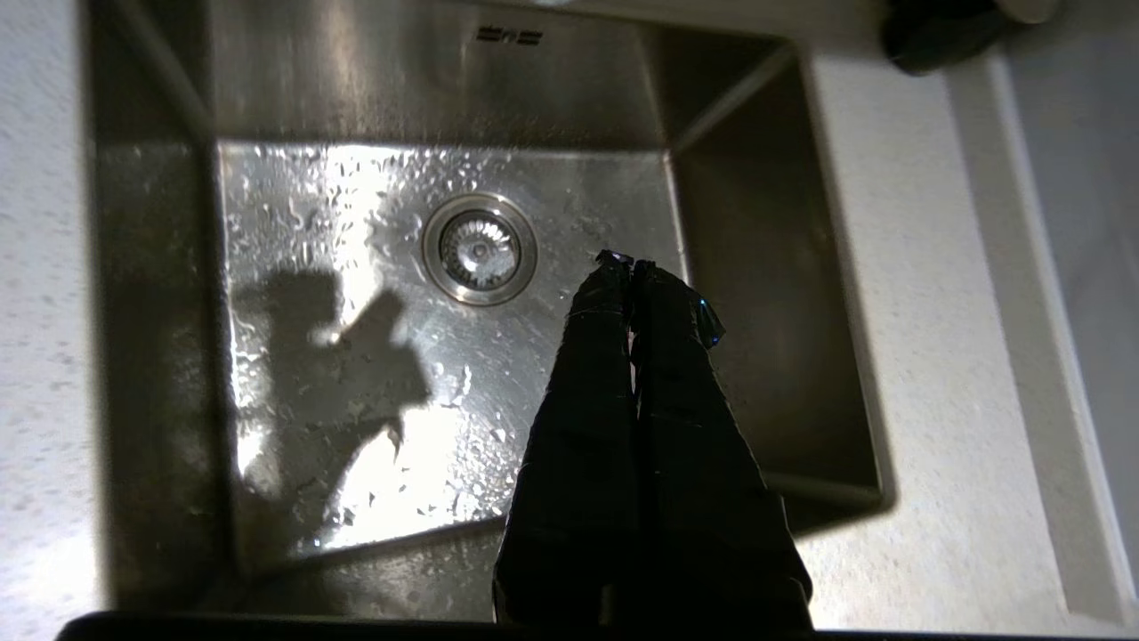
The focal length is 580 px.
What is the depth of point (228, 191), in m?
0.497
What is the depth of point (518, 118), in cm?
54.7
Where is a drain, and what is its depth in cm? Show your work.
Location: (480, 247)
Edge pixels: (423, 249), (536, 249)
Size in the image = 536 - 423 = 113 px
Physical size ≈ 11.4 cm
Distance = focal length * physical size / size in the image = 580 * 11.4 / 113 = 58.5 cm
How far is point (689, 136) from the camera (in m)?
0.619
